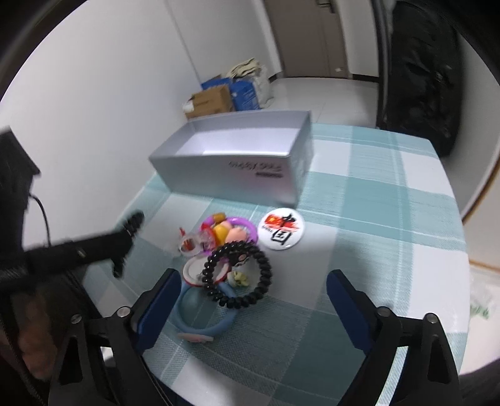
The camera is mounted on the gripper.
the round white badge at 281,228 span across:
1.6 inches
